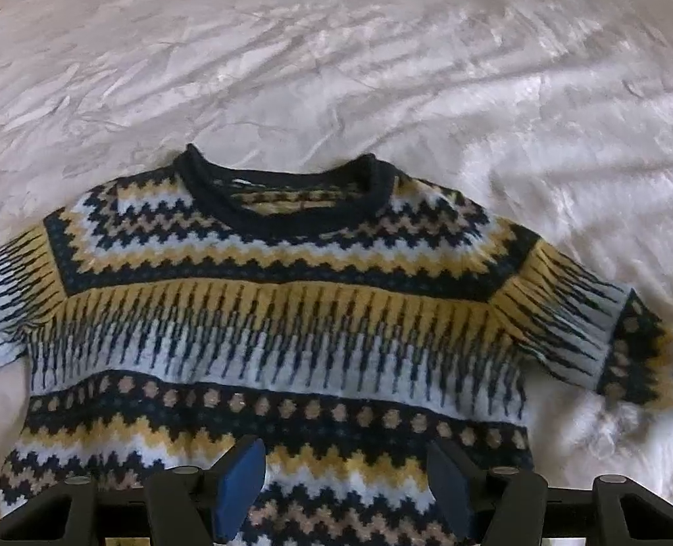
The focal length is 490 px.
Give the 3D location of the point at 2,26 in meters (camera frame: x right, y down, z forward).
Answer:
(-0.668, -0.528, 0.721)

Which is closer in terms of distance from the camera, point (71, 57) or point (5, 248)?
point (5, 248)

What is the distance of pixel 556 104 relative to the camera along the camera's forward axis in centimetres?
47.2

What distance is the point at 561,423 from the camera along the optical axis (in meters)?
0.279

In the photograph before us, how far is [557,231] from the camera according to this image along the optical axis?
371 mm

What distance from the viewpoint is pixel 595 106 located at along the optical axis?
1.551 feet

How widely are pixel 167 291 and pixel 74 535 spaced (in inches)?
11.49

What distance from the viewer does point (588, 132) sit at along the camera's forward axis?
1.457ft

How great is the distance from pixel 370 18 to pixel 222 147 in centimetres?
30.7

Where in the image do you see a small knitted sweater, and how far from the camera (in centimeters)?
(274, 317), 33.2 centimeters

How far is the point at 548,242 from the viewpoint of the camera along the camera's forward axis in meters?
0.366

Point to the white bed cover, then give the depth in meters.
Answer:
(352,61), 0.522 meters

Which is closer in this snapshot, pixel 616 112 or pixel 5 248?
pixel 5 248

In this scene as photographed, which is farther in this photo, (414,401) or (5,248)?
(5,248)

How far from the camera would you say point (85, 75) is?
0.558 metres

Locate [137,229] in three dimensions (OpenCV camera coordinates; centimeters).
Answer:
(-16.8, -4.0, 38.8)

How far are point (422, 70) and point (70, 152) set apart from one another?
393 millimetres

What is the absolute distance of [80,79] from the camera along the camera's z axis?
21.80 inches

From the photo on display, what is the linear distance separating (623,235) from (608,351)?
12.9cm
